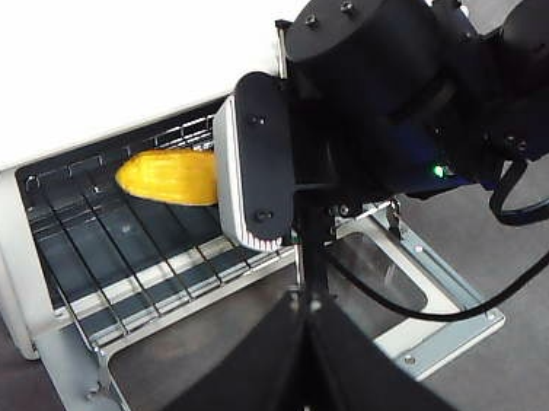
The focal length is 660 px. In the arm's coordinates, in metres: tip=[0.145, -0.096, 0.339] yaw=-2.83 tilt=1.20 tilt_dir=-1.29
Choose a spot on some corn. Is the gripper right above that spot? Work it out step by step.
Corn: at (171, 175)
Going straight down, the gripper lands: below the picture
Gap right in the picture: about -0.061 m
Gap up in the picture: about 0.187 m
Picture right, in the arm's axes = (cos(yaw), sin(yaw)) = (cos(-2.83), sin(-2.83)) = (-0.952, -0.307)
Picture up, in the arm's axes = (-sin(yaw), cos(yaw)) = (0.307, -0.952)
Move = gap right * picture right + gap up * picture up = -0.061 * (-0.952, -0.307) + 0.187 * (0.307, -0.952) = (0.115, -0.159) m
New position = tip + move = (0.145, -0.096) + (0.115, -0.159) = (0.260, -0.255) m
Length of the move = sqrt(0.115^2 + (-0.159)^2) = 0.196 m
Lined up (within 0.02 m)? 0.196 >= 0.02, so no
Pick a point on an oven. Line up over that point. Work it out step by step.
Oven: at (120, 12)
Going straight down, the gripper lands: below the picture
Gap right in the picture: about -0.111 m
Gap up in the picture: about 0.320 m
Picture right, in the arm's axes = (cos(yaw), sin(yaw)) = (cos(-2.83), sin(-2.83)) = (-0.952, -0.307)
Picture up, in the arm's axes = (-sin(yaw), cos(yaw)) = (0.307, -0.952)
Move = gap right * picture right + gap up * picture up = -0.111 * (-0.952, -0.307) + 0.320 * (0.307, -0.952) = (0.204, -0.271) m
New position = tip + move = (0.145, -0.096) + (0.204, -0.271) = (0.349, -0.367) m
Length of the move = sqrt(0.204^2 + (-0.271)^2) = 0.339 m
Lined up already (within 0.02 m)? 0.339 >= 0.02, so no
